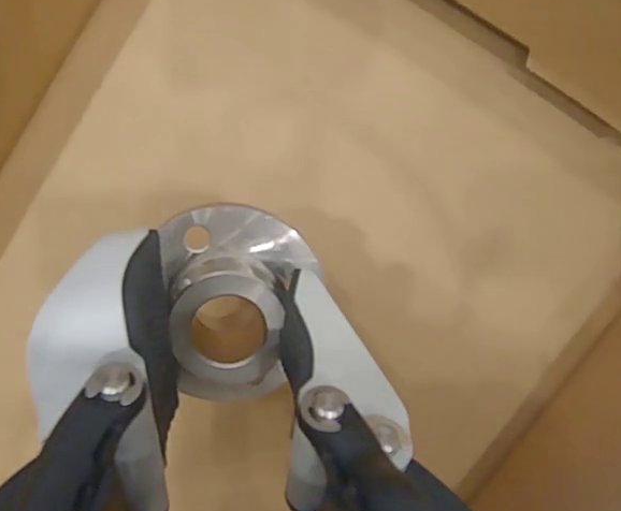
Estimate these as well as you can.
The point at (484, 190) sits 180 mm from the camera.
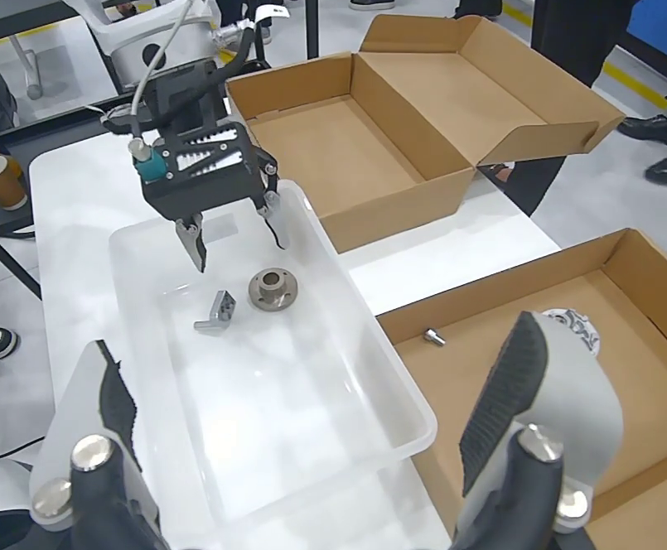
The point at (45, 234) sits 497 mm from the camera.
